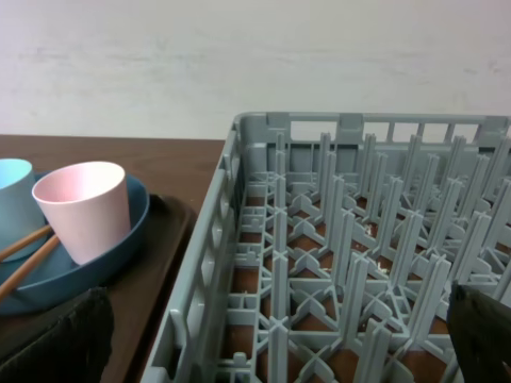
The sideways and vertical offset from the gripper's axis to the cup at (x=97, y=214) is 15.1cm left and 7.0cm down.
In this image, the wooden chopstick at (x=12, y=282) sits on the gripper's left.
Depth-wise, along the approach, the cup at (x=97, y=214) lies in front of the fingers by 18.6cm.
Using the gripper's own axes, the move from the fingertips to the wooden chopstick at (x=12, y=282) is 19.4cm left, 9.7cm down and 12.9cm forward.
